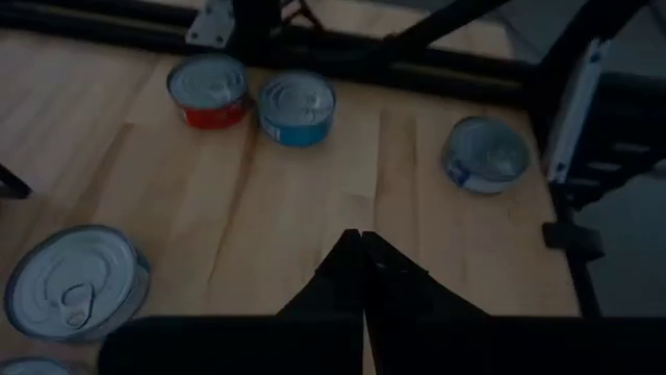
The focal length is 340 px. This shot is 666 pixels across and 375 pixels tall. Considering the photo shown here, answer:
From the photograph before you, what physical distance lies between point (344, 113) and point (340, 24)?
0.17 meters

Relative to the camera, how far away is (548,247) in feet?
1.09

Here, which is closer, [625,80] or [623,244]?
[625,80]

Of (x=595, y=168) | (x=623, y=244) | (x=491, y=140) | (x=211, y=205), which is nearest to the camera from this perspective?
(x=211, y=205)

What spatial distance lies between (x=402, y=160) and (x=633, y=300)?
1266 mm

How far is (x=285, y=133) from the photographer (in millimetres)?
349

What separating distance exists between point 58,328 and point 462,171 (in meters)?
0.36

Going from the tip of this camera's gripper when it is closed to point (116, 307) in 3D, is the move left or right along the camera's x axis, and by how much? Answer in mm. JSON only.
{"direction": "left", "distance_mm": 167}

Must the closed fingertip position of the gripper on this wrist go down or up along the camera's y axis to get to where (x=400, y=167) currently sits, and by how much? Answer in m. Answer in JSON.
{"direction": "up", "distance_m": 0.045}

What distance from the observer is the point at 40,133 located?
0.34 meters

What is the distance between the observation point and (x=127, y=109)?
37.0 cm

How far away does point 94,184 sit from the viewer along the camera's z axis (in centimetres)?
32.0

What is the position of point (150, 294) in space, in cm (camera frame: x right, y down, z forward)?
(-15.1, 8.4, 27.4)

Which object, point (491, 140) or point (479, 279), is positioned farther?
point (491, 140)

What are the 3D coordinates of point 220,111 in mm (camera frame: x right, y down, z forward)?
(-120, -82, 351)

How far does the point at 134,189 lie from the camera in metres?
0.32

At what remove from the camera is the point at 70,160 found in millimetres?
331

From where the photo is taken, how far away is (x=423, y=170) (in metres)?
0.37

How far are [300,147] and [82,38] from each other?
12.53 inches

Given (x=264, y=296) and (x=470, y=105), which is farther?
(x=470, y=105)

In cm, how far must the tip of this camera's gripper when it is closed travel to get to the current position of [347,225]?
21.5

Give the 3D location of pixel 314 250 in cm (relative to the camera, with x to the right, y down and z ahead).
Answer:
(-1.9, 5.4, 30.8)

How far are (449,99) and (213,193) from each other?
0.31 m

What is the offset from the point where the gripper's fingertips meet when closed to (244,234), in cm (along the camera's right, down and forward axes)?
(-9.4, 2.1, 19.9)

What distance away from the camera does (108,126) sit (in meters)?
0.36

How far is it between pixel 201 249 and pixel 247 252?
4.0 centimetres

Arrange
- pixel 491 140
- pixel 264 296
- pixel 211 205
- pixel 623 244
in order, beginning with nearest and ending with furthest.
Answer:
pixel 264 296
pixel 211 205
pixel 491 140
pixel 623 244
